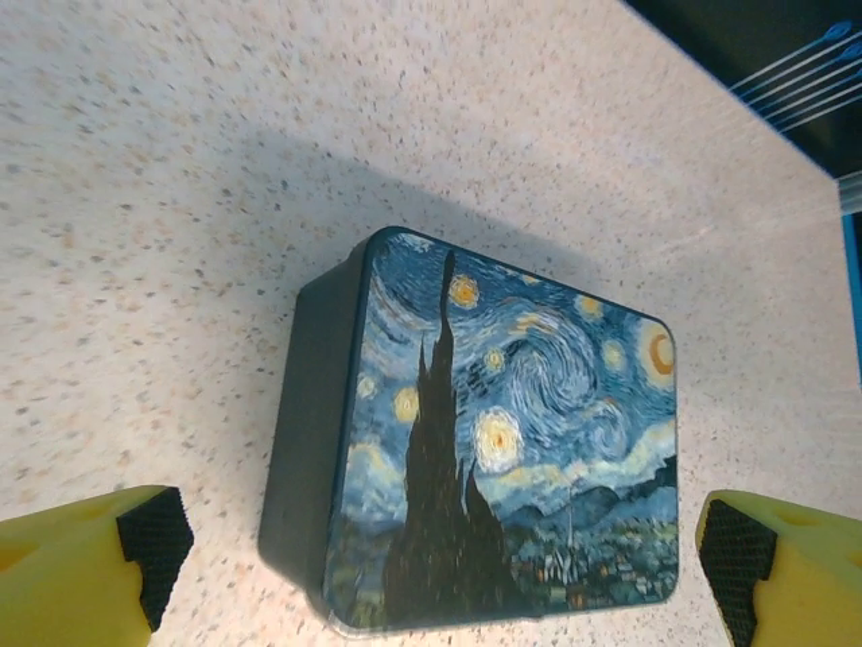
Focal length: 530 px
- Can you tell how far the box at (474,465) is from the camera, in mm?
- 182 millimetres
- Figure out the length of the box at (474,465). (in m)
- 0.182 metres
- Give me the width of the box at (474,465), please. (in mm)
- 127 millimetres
